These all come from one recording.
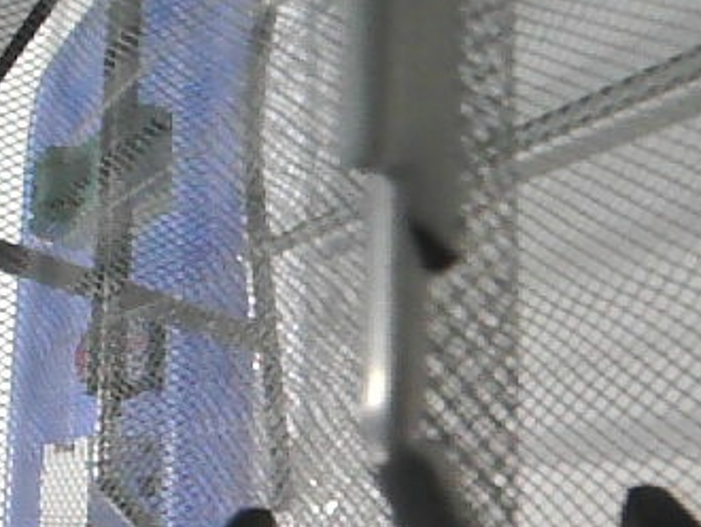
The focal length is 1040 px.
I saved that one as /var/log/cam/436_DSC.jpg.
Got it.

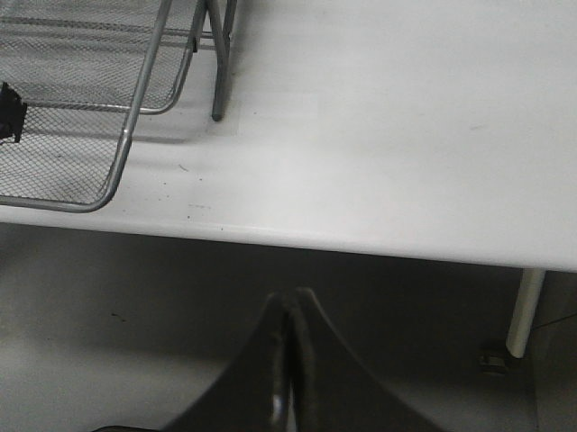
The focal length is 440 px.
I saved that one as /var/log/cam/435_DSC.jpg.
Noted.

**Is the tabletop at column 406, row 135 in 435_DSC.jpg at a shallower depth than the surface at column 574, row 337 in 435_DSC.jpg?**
yes

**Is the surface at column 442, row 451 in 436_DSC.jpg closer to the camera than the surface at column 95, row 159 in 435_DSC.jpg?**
yes

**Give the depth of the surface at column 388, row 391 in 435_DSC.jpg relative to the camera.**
6.9 centimeters

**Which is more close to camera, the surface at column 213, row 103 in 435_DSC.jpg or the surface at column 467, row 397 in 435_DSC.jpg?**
the surface at column 213, row 103 in 435_DSC.jpg

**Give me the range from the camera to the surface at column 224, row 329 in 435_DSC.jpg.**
109.6 centimeters

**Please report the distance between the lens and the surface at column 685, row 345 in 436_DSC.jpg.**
22.6 centimeters

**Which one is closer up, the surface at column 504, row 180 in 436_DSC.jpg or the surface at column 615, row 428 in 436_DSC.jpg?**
the surface at column 504, row 180 in 436_DSC.jpg

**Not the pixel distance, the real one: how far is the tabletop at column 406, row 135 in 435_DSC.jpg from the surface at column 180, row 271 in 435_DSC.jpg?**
87.0 centimeters

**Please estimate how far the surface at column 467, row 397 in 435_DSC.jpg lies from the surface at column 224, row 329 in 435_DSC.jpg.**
58.2 centimeters

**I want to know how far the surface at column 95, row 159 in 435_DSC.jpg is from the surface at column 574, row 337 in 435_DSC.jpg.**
87.1 centimeters

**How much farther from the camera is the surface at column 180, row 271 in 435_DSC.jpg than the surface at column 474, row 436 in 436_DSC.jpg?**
106.1 centimeters

